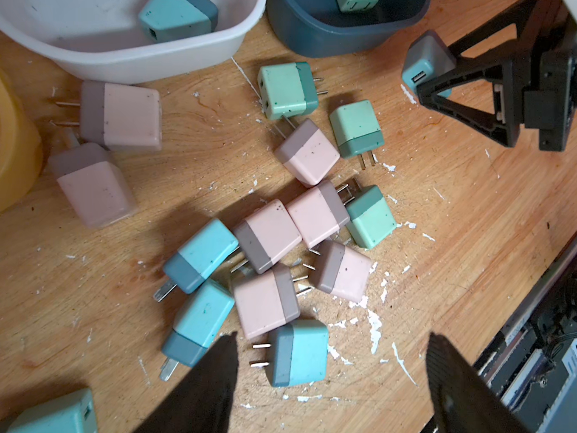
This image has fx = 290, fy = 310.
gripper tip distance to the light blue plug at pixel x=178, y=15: 24.0 cm.
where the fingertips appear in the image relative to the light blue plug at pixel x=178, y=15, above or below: Below.
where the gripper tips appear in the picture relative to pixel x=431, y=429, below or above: Above.
